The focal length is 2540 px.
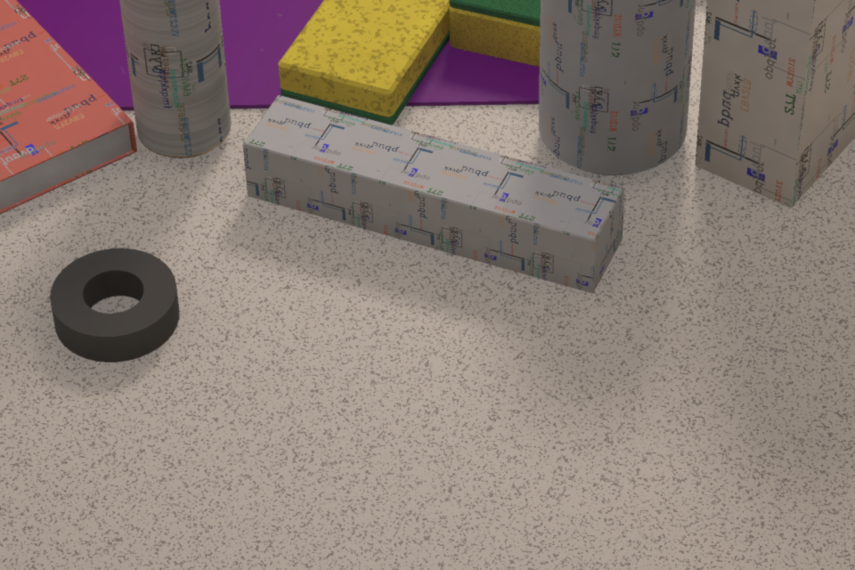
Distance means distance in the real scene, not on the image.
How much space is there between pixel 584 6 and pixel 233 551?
0.338 meters

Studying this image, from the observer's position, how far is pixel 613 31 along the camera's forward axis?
1.324m

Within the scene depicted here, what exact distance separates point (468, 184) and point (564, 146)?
0.077 metres

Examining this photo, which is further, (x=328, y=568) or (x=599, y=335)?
(x=599, y=335)

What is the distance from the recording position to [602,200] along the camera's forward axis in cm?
133.4

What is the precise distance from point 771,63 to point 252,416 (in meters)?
0.327

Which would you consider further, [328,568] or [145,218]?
[145,218]

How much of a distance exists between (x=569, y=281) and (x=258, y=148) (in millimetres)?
183

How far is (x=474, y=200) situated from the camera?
133.6 centimetres

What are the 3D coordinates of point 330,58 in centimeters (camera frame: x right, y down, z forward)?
(-5.5, -12.8, 143.9)

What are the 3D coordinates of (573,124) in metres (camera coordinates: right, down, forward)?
(0.079, -0.087, 1.379)

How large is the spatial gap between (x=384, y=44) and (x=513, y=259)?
173 millimetres

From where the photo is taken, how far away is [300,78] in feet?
4.716

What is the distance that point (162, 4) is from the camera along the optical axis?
52.70 inches

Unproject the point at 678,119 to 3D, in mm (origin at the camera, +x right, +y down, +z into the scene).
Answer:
(137, -90, 1389)

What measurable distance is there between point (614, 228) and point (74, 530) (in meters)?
0.328

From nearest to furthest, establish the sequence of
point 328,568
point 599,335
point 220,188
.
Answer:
point 328,568 → point 599,335 → point 220,188

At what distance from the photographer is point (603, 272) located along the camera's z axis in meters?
1.349

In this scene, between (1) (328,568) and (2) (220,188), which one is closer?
(1) (328,568)

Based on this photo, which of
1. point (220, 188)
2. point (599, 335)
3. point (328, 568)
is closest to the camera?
point (328, 568)

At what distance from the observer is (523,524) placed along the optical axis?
1229 mm

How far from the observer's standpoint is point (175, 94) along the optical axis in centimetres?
138.2

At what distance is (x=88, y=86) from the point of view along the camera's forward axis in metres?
1.435
